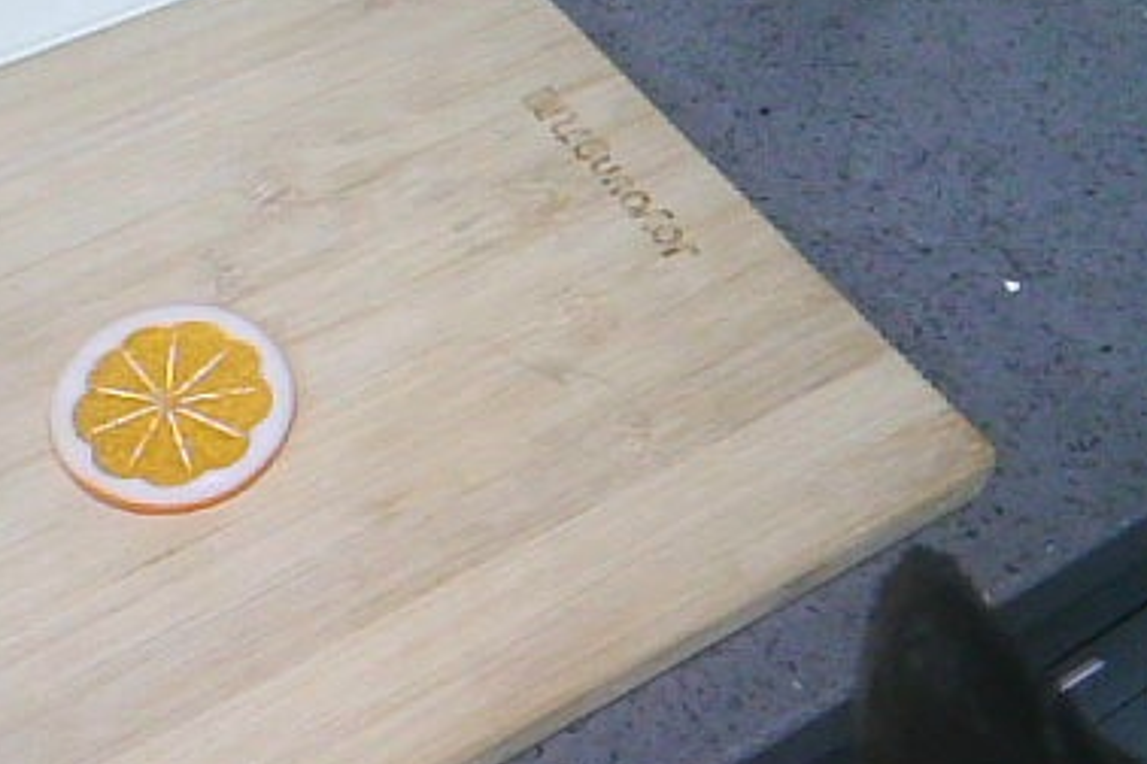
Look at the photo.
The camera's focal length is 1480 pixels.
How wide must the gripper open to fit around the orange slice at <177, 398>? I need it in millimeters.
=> 56 mm.
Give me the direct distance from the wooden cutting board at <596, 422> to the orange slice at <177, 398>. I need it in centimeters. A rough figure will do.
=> 10 cm.
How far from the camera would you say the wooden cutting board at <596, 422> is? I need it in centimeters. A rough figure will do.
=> 35 cm.
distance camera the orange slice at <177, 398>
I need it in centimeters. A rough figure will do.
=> 35 cm.
